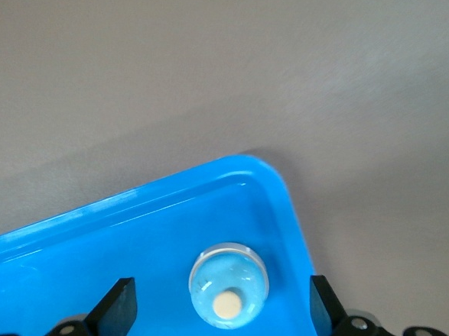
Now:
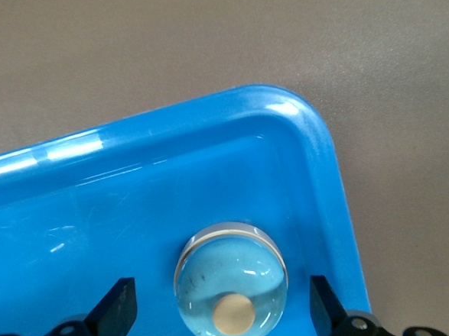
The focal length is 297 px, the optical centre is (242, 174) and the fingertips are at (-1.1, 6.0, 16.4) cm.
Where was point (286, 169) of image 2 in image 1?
[260, 205]
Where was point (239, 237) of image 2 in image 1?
[230, 253]
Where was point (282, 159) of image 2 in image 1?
[257, 198]
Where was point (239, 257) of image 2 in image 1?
[230, 267]
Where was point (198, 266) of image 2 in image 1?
[203, 274]
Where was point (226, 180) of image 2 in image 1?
[220, 214]
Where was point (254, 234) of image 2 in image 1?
[241, 250]
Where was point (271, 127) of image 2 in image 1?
[246, 180]
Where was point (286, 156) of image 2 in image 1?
[259, 197]
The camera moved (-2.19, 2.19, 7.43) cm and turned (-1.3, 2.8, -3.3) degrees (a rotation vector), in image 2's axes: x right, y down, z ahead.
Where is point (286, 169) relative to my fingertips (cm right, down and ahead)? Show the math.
Same point in image 1: (260, 205)
Lens distortion: small
With the camera's turn undone = (260, 205) rotated by (1.3, -2.8, 3.3) degrees = (244, 199)
Disparity in x = 244 - 286 = -42 px
Pixels from centre = 244 - 242 = 2 px
Depth = (focal length * move right - pixels from centre * move ahead) / disparity = (297 * (-2.19) - 2 * 7.43) / (-42) = (-650.43 - 14.86) / (-42) = -665.29 / (-42) = 15.8 cm
Right of the camera = (x - centre x) * depth / focal length = (286 - 242) * 15.8 / 297 = 2.3 cm
Down from the camera = (y - centre y) * depth / focal length = (169 - 174) * 15.8 / 297 = -0.3 cm
Offset = (right, down, depth) - fingertips = (2.3, -0.3, 15.8) - (-1.1, 6.0, 16.4) = (3.4, -6.3, -0.6) cm
Would closing now pinch that exact spot? no
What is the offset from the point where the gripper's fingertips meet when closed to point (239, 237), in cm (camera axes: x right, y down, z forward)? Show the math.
Same point in image 1: (230, 253)
Lens distortion: small
With the camera's turn undone = (230, 253) rotated by (1.3, -2.8, 3.3) degrees = (211, 245)
Disparity in x = 211 - 239 = -28 px
Pixels from centre = 211 - 242 = -31 px
Depth = (focal length * move right - pixels from centre * move ahead) / disparity = (297 * (-2.19) - (-31) * 7.43) / (-28) = (-650.43 - (-230.33)) / (-28) = -420.1 / (-28) = 15.0 cm
Right of the camera = (x - centre x) * depth / focal length = (239 - 242) * 15.0 / 297 = -0.2 cm
Down from the camera = (y - centre y) * depth / focal length = (237 - 174) * 15.0 / 297 = 3.2 cm
Offset = (right, down, depth) - fingertips = (-0.2, 3.2, 15.0) - (-1.1, 6.0, 16.4) = (0.9, -2.8, -1.4) cm
Would closing now pinch that exact spot? no
